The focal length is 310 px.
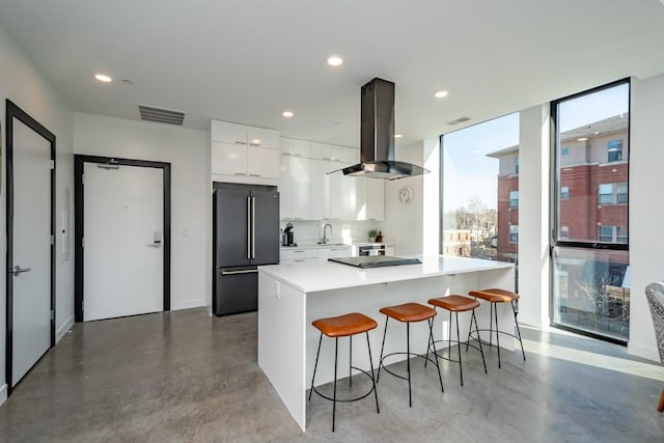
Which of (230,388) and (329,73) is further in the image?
(329,73)

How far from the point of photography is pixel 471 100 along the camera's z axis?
11.7 feet

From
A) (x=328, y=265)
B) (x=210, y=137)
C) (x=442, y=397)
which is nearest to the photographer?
(x=442, y=397)

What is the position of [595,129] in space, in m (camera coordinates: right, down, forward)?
(2.92, -1.03, 3.46)

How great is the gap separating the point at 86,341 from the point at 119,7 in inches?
128

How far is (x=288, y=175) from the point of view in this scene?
5.17 metres

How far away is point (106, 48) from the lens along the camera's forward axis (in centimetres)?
251

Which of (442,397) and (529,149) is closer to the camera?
(442,397)

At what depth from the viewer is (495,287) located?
3279mm

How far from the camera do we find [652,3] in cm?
198

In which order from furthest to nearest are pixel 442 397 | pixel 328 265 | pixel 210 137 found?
pixel 210 137 → pixel 328 265 → pixel 442 397

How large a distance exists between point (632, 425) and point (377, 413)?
63.5 inches

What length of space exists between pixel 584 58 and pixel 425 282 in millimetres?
2342

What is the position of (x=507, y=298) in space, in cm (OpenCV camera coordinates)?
(160, 70, 285)

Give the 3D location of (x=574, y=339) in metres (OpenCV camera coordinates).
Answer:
(2.64, 1.29, 3.40)

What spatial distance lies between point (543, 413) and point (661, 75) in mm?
3179

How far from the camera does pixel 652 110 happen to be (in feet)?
9.59

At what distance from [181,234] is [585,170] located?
5.27m

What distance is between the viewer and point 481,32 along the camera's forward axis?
229 cm

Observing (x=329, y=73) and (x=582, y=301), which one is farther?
(x=582, y=301)

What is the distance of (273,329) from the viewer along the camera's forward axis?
2447 mm

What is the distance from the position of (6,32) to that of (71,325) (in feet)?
10.4

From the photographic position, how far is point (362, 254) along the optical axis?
223 inches
